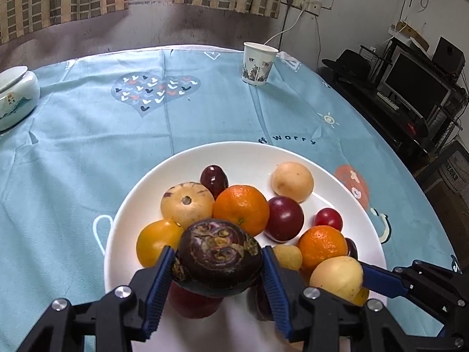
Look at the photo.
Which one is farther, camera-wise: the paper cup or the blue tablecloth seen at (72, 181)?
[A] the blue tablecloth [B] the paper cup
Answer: [B]
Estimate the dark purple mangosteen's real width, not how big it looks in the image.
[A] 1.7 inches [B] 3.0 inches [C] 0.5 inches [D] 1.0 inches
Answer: [A]
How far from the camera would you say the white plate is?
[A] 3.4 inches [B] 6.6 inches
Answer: [B]
